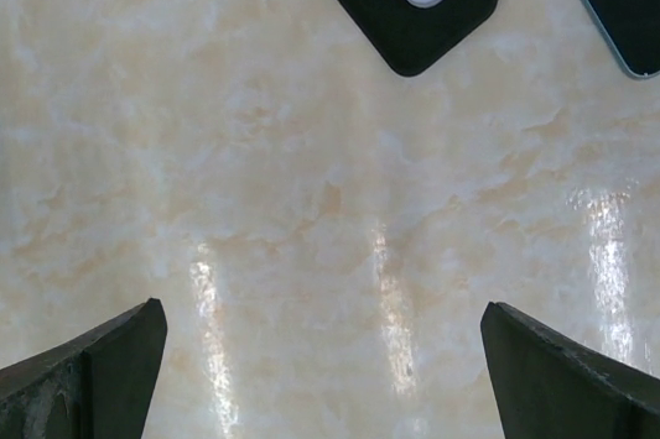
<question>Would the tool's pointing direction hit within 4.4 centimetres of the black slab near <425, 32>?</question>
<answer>nope</answer>
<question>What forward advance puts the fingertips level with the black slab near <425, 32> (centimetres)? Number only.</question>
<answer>22.2</answer>
